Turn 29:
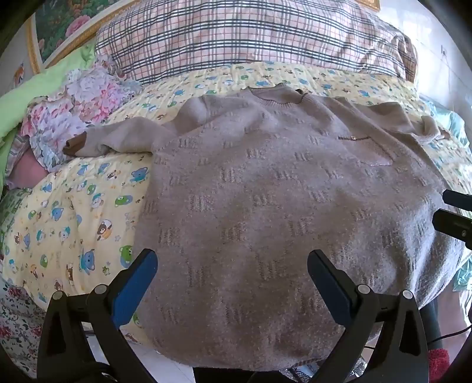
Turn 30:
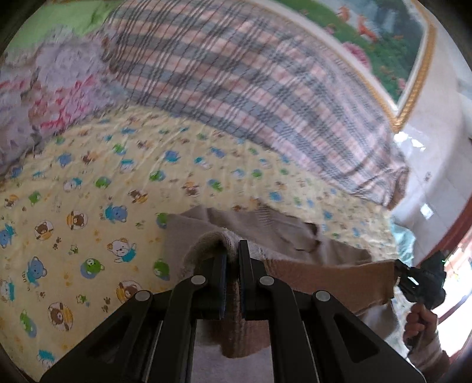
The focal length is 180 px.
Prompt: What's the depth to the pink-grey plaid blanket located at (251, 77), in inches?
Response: 15.5 inches.

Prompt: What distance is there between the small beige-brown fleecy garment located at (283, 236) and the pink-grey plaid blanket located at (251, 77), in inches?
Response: 15.2 inches.

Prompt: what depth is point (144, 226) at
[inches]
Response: 8.6 inches.

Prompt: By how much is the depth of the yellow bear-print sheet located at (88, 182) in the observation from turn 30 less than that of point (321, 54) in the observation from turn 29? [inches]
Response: 9.7 inches.

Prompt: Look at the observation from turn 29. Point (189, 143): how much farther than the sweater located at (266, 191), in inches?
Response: 2.6 inches.

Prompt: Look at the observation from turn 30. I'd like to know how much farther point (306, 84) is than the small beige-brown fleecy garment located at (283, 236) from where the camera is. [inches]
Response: 3.1 inches.

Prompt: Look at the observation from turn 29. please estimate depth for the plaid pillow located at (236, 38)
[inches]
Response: 17.8 inches.

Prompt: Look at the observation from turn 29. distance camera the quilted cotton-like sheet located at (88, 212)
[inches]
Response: 8.6 inches.

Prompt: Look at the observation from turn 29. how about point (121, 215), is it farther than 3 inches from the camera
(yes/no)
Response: Yes.

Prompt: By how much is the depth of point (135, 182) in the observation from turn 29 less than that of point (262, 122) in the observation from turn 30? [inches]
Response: 9.0 inches.

